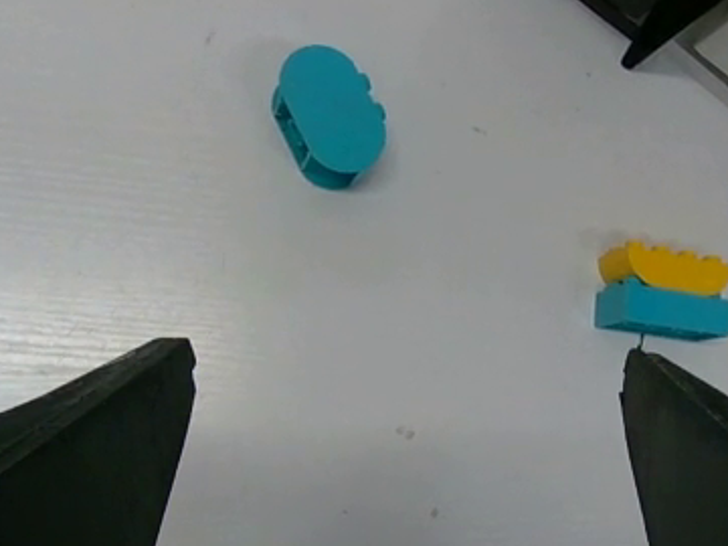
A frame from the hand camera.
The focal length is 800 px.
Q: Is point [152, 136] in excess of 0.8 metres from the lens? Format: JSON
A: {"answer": false}
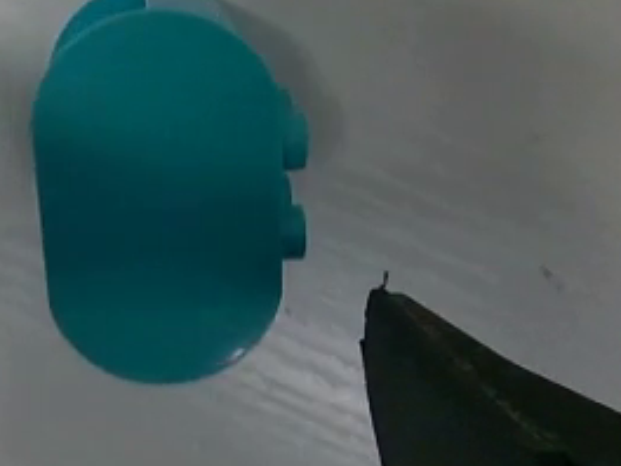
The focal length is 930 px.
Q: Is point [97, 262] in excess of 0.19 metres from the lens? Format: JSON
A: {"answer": false}
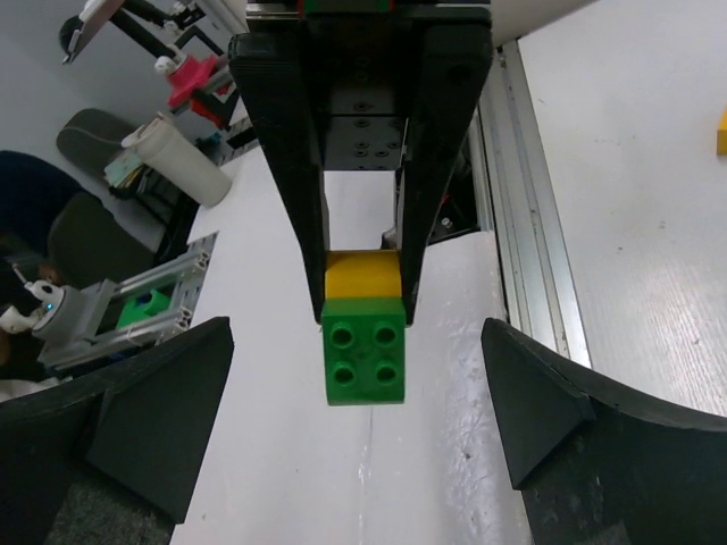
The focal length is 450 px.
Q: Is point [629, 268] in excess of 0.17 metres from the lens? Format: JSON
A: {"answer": true}
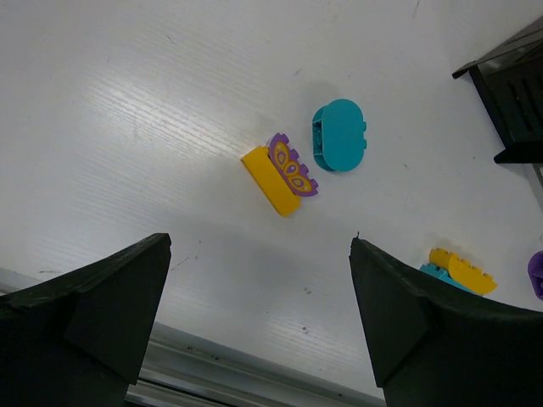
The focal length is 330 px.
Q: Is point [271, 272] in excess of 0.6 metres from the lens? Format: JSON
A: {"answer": false}
